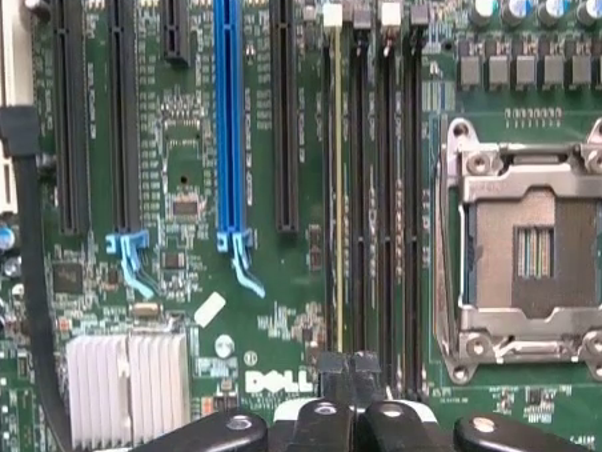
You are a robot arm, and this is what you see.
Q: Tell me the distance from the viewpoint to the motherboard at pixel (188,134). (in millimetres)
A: 203 millimetres.
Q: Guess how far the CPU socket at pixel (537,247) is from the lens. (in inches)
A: 7.9 inches.
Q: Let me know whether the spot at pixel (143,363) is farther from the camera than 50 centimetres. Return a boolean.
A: False
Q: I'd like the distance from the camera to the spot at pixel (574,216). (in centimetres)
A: 19.9 centimetres.
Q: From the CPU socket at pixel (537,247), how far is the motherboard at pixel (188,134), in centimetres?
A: 14.2 centimetres.
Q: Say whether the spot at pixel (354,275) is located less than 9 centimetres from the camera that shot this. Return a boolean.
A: False
